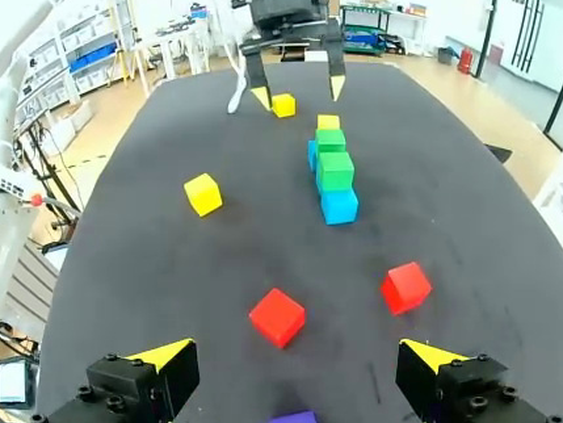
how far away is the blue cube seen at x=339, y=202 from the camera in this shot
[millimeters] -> around 271 millimeters
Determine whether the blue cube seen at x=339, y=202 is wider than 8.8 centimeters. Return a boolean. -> false
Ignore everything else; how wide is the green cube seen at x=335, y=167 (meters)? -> around 0.034 meters
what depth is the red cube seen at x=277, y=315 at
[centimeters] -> around 19.8 centimeters
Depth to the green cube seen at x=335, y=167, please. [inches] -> around 10.1 inches
